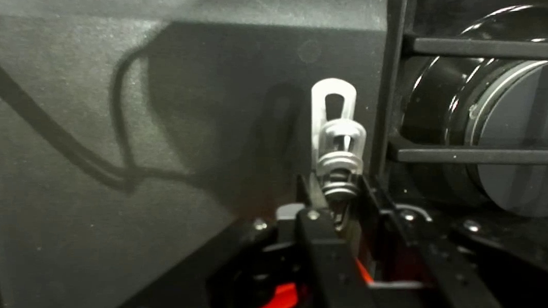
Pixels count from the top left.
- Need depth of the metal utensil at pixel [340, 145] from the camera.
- Maybe 17.1 centimetres.
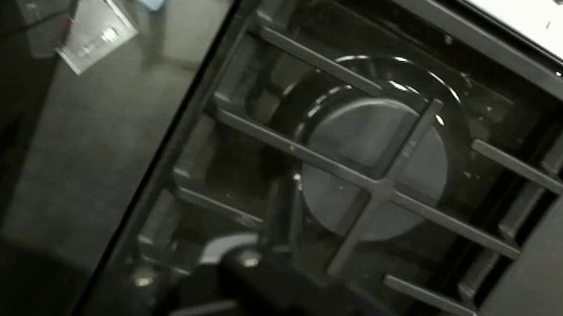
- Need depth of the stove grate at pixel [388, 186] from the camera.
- Maybe 40.3 centimetres.
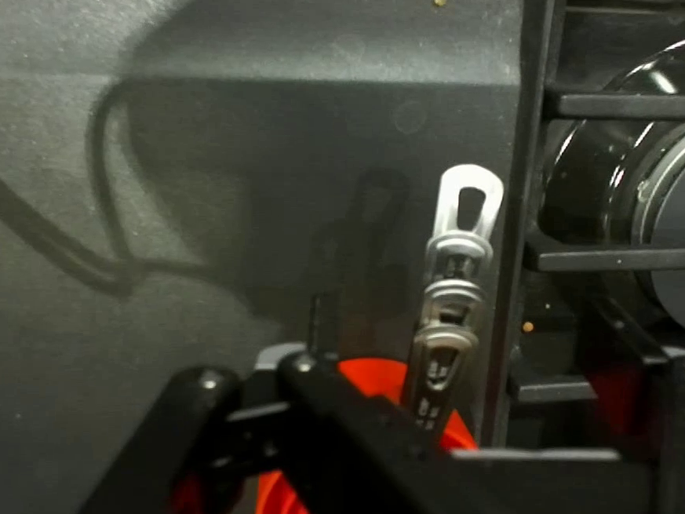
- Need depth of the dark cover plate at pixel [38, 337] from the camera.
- Maybe 22.0 centimetres.
